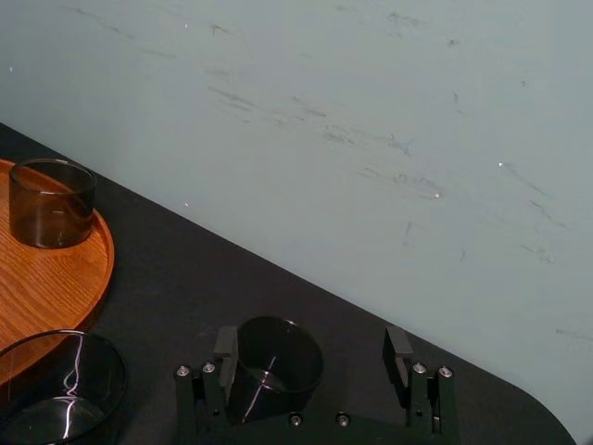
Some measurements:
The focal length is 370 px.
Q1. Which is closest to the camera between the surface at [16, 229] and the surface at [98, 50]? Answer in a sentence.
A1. Between the surface at [16, 229] and the surface at [98, 50], the lens is nearest to the surface at [16, 229].

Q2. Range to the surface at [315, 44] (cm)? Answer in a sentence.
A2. Looking through the camera, the surface at [315, 44] is about 36.2 centimeters away.

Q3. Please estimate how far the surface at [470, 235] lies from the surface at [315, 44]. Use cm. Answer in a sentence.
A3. The distance from the surface at [470, 235] to the surface at [315, 44] is 25.2 centimeters.

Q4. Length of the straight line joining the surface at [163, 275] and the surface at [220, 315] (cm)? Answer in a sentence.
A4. The distance from the surface at [163, 275] to the surface at [220, 315] is 7.2 centimeters.

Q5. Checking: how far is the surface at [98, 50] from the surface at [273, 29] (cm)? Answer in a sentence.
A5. The straight-line distance between the surface at [98, 50] and the surface at [273, 29] is 22.6 centimeters.

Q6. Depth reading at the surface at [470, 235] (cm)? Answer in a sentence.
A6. In camera coordinates, the surface at [470, 235] has a depth of 38.2 centimeters.

